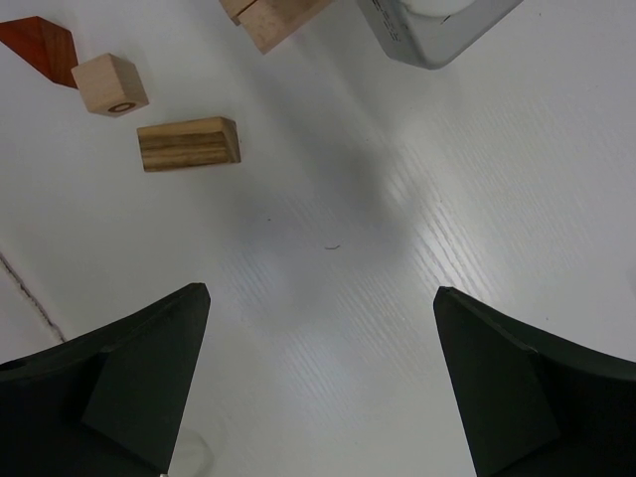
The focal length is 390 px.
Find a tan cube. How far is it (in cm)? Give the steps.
Pixel: (109, 81)
Opposite edges: (82, 97), (139, 74)
Size in pixels = √((139 − 82)² + (97 − 74)²) = 61 px
True size ≈ 4.1 cm
Distance = focal length × true size / size in pixels = 390 × 4.1 / 61 = 26.2 cm
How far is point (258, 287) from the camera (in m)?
0.299
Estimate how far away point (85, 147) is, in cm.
29.5
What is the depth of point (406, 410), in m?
0.304
